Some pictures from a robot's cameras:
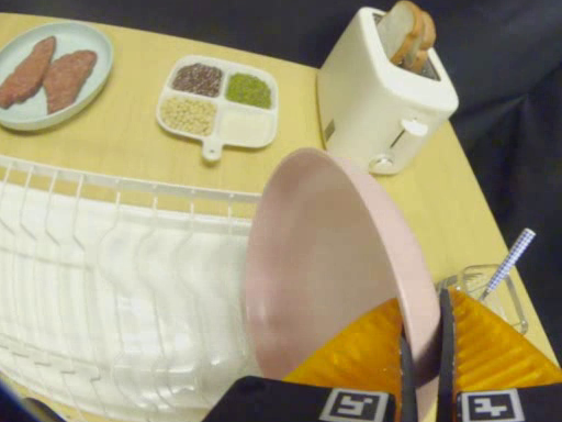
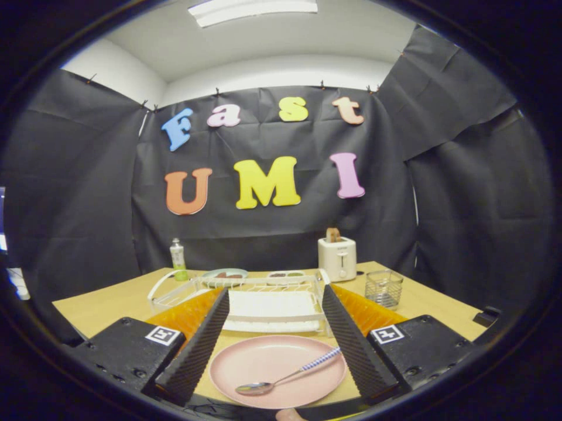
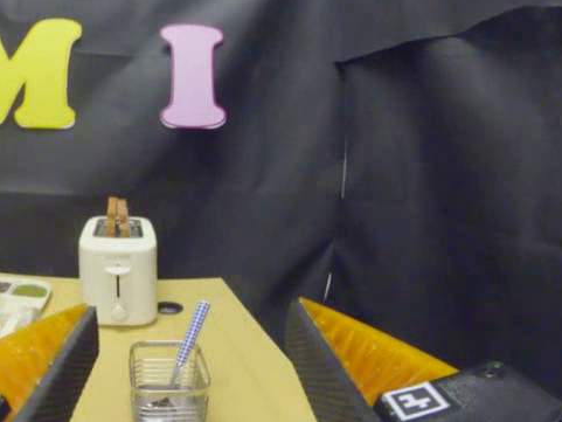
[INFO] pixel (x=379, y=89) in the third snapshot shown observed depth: 89.2 cm
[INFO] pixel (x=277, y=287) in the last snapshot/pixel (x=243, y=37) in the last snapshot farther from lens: pixel (x=277, y=287) in the last snapshot
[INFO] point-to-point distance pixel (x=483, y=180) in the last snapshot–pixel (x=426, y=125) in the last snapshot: 20.6 cm
